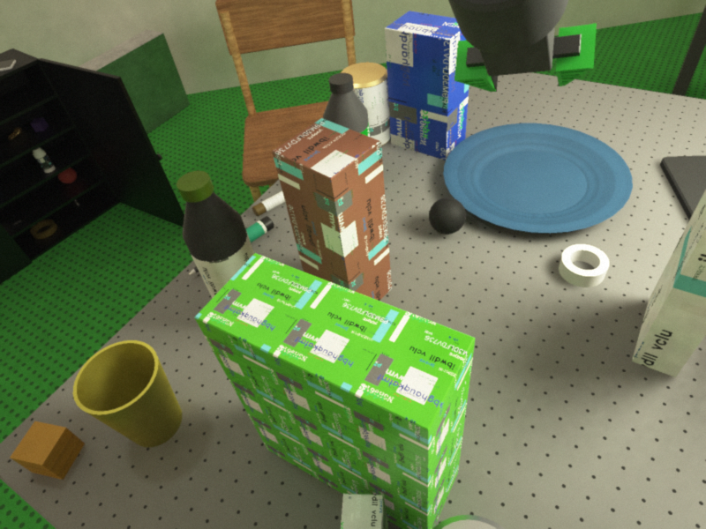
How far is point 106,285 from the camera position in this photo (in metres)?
1.95

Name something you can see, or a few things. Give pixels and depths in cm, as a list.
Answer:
- box (425, 84): 67.8 cm
- block (48, 450): 45.2 cm
- bottle (213, 232): 46.9 cm

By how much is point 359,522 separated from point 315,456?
64mm

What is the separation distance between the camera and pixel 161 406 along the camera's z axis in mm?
449

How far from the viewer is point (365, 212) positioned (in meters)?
0.47

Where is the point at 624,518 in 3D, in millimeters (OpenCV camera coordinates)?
(216, 203, 398)

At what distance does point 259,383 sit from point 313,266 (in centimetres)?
21.1

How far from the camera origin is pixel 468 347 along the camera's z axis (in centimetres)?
28.1

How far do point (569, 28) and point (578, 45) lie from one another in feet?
0.07

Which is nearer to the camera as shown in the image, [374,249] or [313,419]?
[313,419]

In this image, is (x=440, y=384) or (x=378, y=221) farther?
(x=378, y=221)

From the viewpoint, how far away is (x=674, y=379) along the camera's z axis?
473 millimetres

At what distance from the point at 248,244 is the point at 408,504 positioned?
0.939ft

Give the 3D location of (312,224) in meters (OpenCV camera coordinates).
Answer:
(-0.039, -0.039, 0.479)

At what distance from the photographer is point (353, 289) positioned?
0.52m

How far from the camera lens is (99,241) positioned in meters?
2.14

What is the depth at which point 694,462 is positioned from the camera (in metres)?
0.42
